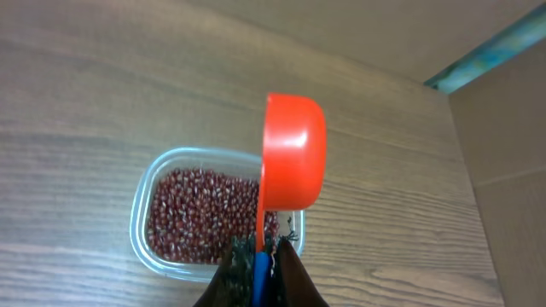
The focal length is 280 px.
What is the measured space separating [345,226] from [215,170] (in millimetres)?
198

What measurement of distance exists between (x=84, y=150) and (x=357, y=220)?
349 mm

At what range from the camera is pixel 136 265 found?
0.275 metres

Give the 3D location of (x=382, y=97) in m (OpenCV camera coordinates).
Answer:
(0.204, -0.100, 0.506)

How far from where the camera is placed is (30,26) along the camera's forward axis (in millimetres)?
328

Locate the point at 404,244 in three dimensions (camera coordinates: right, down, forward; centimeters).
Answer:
(19.5, 13.4, 40.1)

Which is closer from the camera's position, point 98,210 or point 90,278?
point 90,278

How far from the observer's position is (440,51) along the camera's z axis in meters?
0.490

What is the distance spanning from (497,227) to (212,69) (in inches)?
20.54

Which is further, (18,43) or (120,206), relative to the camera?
(18,43)

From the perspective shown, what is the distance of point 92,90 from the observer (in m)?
0.325

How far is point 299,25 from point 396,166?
0.284m

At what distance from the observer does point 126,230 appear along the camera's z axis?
0.931 feet

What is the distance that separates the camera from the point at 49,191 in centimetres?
27.3

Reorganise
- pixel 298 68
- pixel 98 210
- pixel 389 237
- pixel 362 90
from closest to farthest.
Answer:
pixel 98 210, pixel 389 237, pixel 298 68, pixel 362 90

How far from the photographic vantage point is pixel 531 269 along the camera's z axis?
40.9 cm

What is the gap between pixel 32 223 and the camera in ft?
0.848
